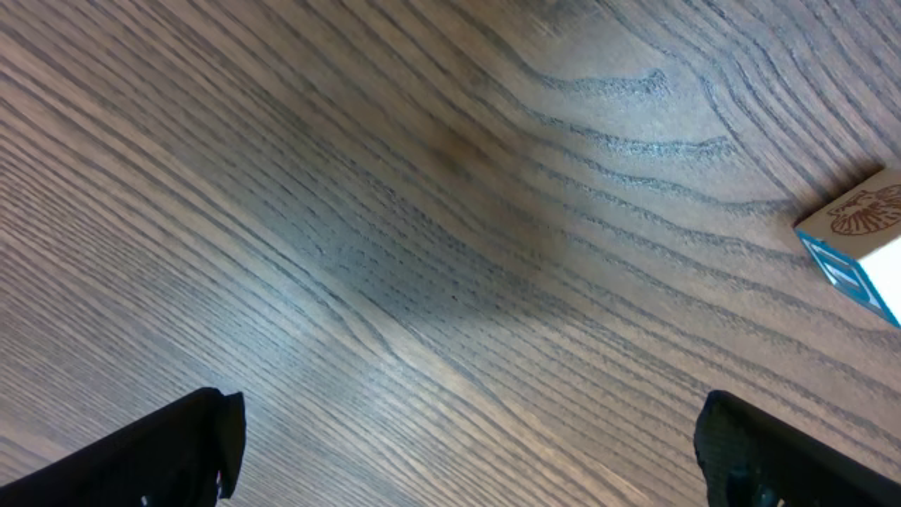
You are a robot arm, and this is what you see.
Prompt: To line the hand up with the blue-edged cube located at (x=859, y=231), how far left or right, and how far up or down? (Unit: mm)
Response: 116 mm to the right and 22 mm up

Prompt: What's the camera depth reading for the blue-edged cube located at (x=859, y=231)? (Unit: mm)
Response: 128 mm

